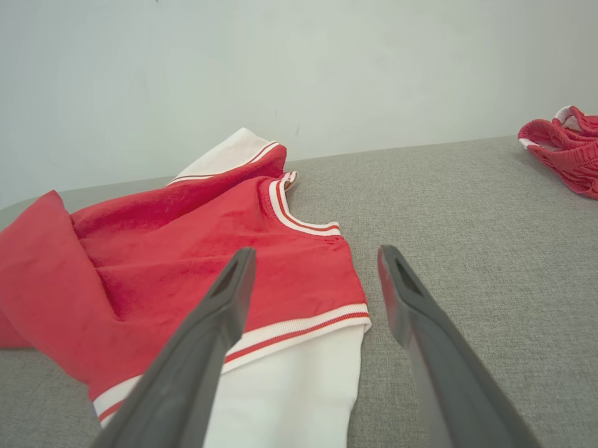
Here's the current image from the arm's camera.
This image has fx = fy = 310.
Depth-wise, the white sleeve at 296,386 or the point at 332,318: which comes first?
The white sleeve at 296,386
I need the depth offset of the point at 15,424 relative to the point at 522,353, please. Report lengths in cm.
3.6 cm
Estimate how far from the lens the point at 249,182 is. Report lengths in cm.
32.2 cm
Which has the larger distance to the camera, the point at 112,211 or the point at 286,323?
The point at 112,211
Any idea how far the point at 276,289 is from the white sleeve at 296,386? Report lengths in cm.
6.7 cm
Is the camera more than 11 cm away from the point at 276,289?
Yes
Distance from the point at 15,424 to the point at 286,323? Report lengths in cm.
17.8 cm
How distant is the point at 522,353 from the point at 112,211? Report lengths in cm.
34.0 cm
